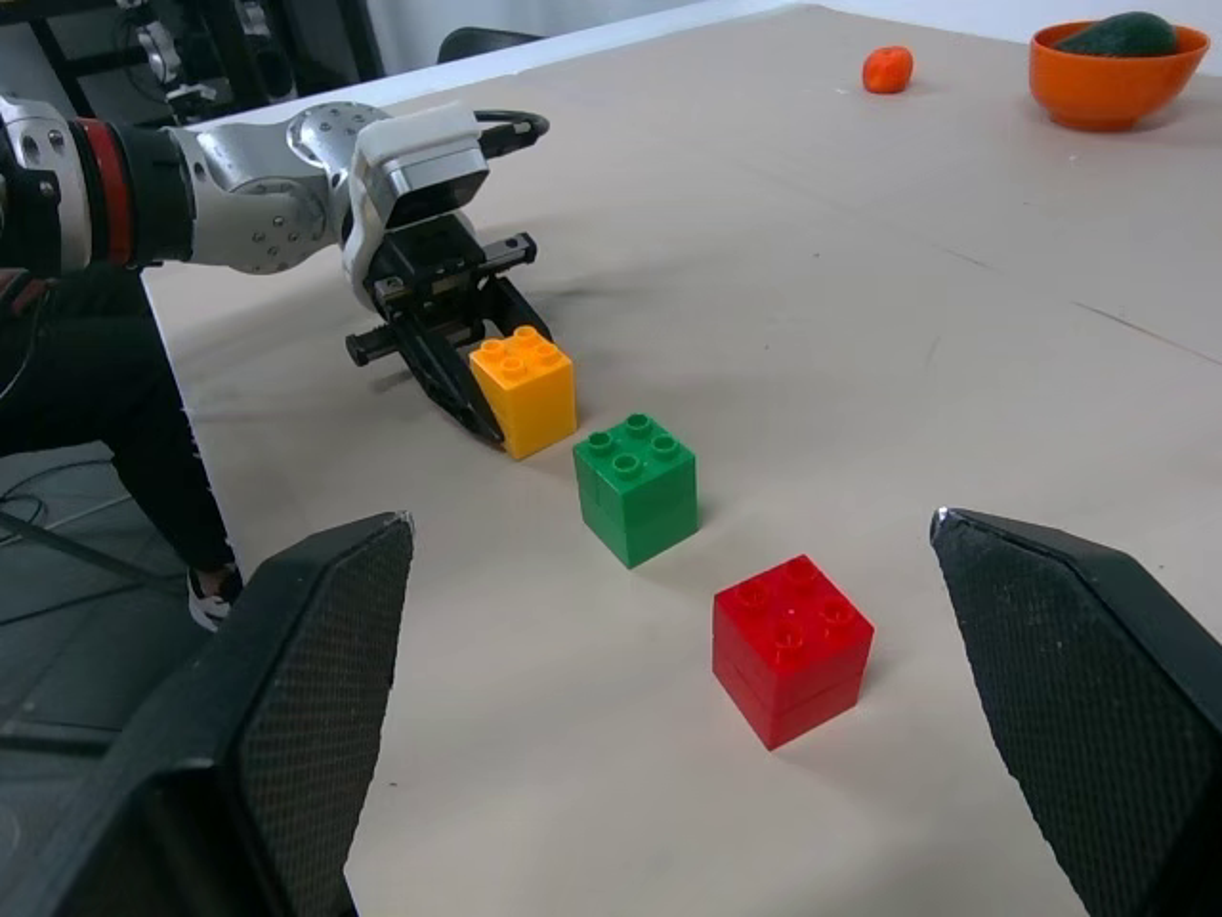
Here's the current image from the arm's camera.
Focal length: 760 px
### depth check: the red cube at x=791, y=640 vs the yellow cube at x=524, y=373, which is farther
yellow cube

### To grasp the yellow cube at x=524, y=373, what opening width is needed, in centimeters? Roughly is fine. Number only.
3

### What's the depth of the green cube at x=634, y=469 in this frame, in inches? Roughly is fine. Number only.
9

